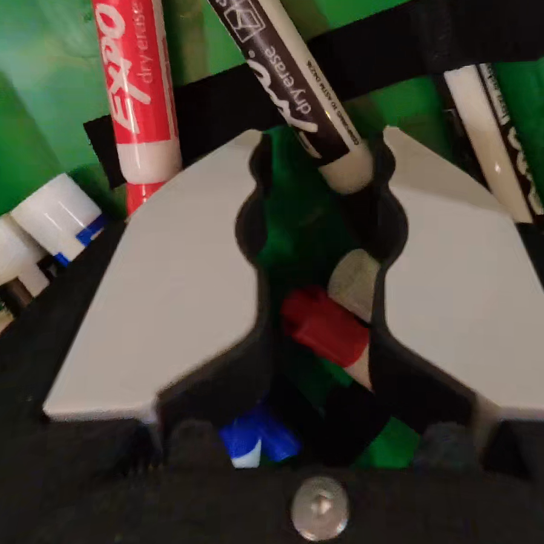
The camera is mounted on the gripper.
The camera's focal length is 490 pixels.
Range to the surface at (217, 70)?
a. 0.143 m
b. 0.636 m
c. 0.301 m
a
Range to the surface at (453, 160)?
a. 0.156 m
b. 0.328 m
a
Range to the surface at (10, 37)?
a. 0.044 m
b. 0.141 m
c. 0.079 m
b
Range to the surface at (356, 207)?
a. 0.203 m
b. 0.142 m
b
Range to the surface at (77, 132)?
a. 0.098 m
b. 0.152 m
b
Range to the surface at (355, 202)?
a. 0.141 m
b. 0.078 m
a
